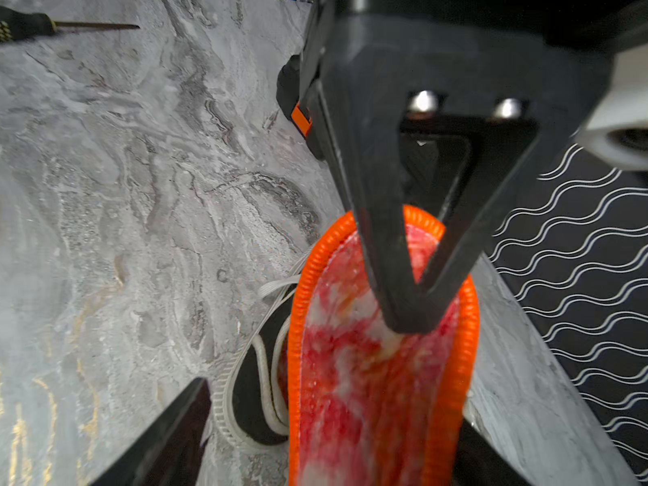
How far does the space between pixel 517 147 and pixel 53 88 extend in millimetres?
405

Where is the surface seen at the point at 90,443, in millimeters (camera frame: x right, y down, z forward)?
(-168, 134, 189)

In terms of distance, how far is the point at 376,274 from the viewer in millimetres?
84

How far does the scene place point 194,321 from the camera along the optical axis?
250 mm

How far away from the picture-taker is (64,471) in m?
0.178

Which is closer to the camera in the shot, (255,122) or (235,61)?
(255,122)

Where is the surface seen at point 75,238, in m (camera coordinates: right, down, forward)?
(-0.219, -0.004, 0.228)

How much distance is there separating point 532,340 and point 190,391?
0.618 meters

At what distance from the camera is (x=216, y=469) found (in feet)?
0.721

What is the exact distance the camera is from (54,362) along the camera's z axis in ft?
0.637

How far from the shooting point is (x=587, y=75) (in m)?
0.068

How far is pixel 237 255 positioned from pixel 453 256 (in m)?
0.251

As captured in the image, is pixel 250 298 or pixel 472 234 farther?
pixel 250 298

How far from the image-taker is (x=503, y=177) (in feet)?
0.255

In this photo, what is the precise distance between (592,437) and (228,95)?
788 mm

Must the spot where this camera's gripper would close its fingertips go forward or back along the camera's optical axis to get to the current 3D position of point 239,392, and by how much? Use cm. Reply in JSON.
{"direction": "forward", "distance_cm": 11.2}

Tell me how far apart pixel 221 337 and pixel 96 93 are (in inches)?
11.25

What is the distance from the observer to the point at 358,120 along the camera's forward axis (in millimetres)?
64

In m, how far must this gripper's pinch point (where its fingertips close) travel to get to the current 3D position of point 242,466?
0.195

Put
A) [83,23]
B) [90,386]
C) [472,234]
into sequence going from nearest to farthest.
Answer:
[472,234]
[90,386]
[83,23]

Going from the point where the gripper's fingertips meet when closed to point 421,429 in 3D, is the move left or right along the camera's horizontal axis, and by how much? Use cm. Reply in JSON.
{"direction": "right", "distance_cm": 3.2}

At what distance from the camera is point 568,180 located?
462mm

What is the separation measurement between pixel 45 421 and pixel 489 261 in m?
0.640

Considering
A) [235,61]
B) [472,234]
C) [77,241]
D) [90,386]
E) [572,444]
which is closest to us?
[472,234]

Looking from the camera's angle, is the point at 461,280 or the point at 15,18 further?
the point at 15,18

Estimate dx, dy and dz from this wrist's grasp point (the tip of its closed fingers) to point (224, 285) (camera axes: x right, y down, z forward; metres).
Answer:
(-0.099, -0.008, 0.180)

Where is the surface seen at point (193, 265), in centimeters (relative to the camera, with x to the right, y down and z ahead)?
(-13.2, 2.1, 26.9)
